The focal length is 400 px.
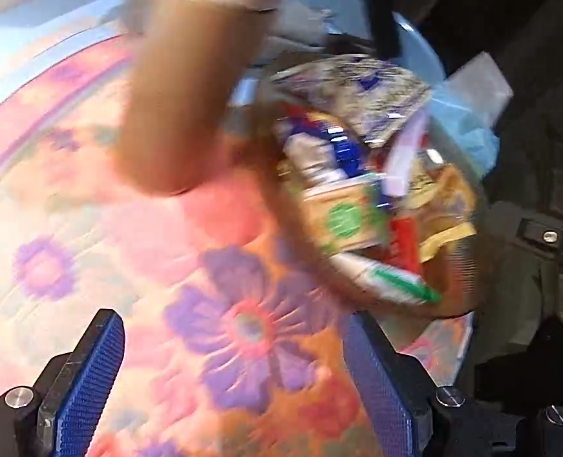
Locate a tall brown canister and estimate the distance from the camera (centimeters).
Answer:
(186, 68), 19.2 centimeters

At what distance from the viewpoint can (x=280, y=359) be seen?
274mm

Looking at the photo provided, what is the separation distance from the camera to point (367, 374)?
100 mm

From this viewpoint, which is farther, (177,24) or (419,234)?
(419,234)

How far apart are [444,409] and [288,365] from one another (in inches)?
8.34

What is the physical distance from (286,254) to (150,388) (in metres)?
0.147

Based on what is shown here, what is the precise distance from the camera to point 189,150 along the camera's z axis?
0.840 ft

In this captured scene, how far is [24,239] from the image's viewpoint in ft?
0.746

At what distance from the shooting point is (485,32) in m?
1.669

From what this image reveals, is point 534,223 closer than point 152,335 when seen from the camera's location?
Yes

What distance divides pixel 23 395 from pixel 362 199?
0.226m

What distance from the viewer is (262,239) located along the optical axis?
313 mm

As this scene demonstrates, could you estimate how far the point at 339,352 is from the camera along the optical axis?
29.8 centimetres

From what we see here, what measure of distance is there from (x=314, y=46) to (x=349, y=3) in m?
0.205

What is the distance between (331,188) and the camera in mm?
256

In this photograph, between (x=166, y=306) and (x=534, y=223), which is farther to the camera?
(x=166, y=306)

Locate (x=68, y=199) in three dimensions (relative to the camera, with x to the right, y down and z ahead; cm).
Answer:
(-15.0, -2.0, 25.4)

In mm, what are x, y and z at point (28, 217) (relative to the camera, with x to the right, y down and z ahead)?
(-173, -6, 234)
